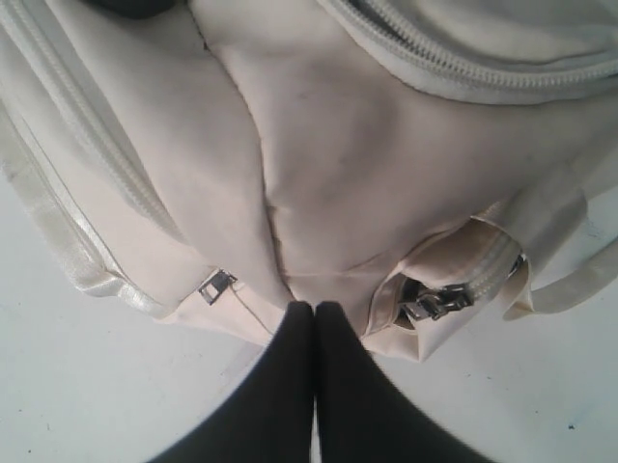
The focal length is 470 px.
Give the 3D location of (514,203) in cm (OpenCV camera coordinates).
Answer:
(6.9, -0.2, 16.1)

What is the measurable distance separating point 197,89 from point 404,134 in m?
0.058

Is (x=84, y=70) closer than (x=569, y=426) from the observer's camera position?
Yes

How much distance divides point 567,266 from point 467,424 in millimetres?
123

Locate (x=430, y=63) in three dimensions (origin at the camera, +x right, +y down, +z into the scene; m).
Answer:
(0.031, -0.037, 0.120)

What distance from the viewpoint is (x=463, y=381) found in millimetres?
311

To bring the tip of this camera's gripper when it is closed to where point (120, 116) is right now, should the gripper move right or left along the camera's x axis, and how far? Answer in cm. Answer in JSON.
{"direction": "left", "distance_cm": 5.3}

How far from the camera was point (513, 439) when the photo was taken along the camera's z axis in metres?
0.306

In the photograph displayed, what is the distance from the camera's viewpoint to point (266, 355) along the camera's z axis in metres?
0.089

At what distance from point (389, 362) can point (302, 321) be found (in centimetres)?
22.8

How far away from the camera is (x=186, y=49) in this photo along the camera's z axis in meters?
0.143

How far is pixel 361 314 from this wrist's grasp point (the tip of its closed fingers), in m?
0.064

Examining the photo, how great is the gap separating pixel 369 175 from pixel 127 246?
177 mm

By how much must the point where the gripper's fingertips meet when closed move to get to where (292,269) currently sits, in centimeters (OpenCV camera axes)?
(-0.6, -1.4, 2.0)

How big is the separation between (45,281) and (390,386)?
291 millimetres

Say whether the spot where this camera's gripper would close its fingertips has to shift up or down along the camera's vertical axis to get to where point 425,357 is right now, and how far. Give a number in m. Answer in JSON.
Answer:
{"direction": "down", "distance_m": 0.033}

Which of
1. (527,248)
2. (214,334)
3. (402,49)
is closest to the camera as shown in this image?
(402,49)

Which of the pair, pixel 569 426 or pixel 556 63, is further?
pixel 569 426

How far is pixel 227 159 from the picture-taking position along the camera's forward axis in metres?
0.122

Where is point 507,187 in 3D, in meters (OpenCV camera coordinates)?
(0.061, -0.007, 0.146)

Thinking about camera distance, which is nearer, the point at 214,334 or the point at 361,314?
the point at 361,314

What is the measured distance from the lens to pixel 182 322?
0.890ft

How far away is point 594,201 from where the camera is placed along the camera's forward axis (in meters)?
0.329

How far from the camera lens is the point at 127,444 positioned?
0.292 m

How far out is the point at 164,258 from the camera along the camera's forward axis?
25.2 cm

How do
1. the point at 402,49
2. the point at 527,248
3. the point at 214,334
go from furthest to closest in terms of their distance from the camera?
the point at 214,334 > the point at 527,248 > the point at 402,49
